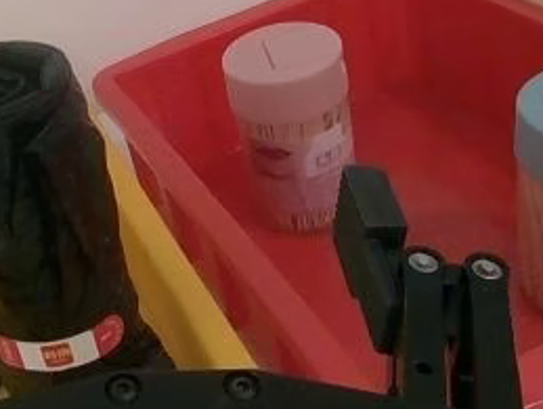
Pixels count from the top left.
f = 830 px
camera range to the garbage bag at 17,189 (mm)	185
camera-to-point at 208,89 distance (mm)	426
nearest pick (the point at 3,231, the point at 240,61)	point at 3,231
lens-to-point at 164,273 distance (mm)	273
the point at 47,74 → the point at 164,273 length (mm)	100
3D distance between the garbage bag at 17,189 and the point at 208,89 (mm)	249
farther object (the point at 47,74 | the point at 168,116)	point at 168,116
